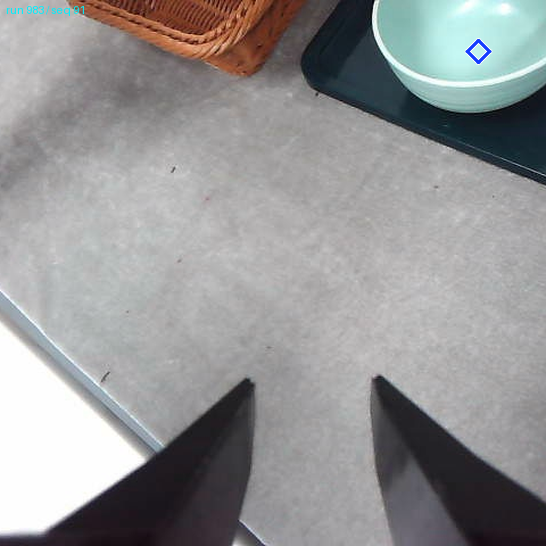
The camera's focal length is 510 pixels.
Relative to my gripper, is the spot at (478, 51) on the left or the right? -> Right
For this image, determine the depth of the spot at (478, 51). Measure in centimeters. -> 33.9 cm
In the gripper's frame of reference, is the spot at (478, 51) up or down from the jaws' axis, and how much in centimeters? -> 8.4 cm up
